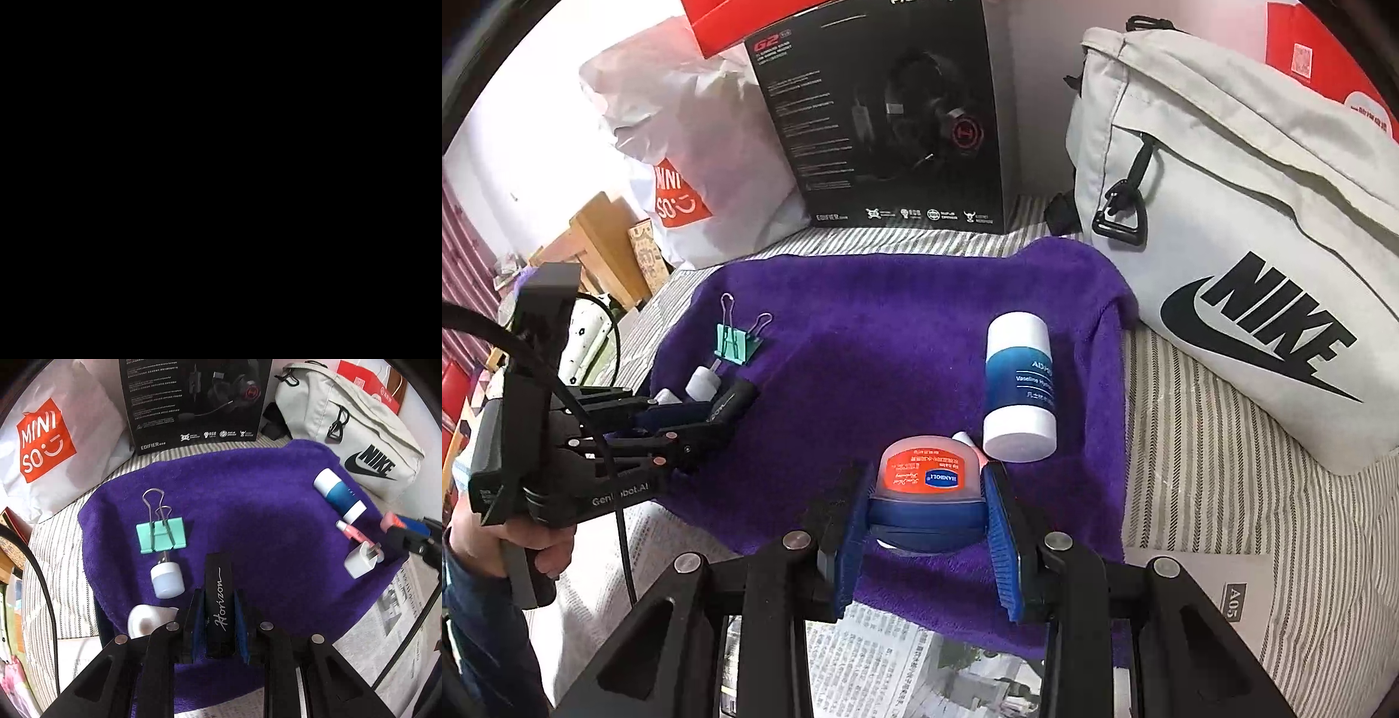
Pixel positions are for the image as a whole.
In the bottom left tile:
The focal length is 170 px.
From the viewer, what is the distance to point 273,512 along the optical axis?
6.75 inches

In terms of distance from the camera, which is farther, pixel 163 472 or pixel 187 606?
pixel 163 472

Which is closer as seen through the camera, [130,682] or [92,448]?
[130,682]

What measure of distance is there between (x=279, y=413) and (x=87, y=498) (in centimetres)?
38.1

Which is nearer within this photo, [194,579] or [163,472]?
[194,579]

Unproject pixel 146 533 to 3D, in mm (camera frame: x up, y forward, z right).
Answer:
(14, 134, -61)

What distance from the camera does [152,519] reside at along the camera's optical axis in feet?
0.521

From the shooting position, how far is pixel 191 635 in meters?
0.073

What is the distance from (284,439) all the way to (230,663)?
1.250 feet

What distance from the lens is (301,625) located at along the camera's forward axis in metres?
0.121

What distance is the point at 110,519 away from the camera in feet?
0.445

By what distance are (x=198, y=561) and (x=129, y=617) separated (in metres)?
0.073

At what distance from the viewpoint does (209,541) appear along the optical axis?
151 millimetres

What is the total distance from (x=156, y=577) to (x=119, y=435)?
21.8cm

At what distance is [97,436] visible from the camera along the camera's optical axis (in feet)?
0.431

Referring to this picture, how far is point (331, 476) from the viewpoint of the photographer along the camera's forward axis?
0.165m

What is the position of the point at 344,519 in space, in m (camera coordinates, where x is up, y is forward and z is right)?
(0.040, 0.166, 0.157)

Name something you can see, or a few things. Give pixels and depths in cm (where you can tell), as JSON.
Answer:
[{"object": "pink tube", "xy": [352, 533], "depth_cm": 15.5}, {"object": "blue-and-white stick", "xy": [339, 495], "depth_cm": 16.0}, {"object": "white charger plug", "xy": [361, 561], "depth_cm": 12.4}, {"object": "white Miniso bag", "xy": [47, 441]}, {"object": "night light", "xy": [166, 580], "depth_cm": 11.4}, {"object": "green binder clip", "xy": [161, 535], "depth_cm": 13.8}]
